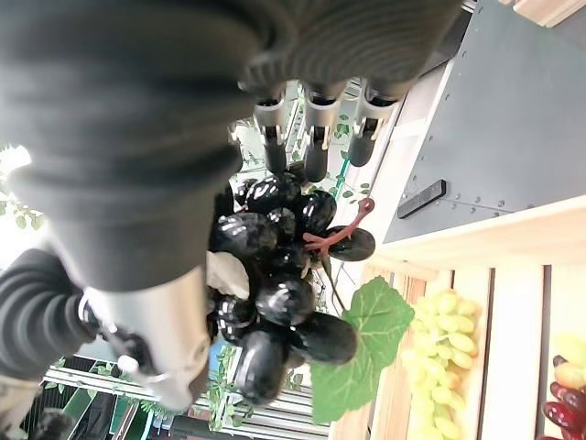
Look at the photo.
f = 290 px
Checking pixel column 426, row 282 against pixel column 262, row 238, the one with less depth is pixel column 262, row 238.
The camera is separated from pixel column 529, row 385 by 28 cm.
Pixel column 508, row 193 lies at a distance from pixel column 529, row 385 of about 24 cm.
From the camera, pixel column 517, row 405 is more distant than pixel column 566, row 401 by 7 cm.
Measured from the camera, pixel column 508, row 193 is 39 cm away.
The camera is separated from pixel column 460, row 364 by 34 cm.
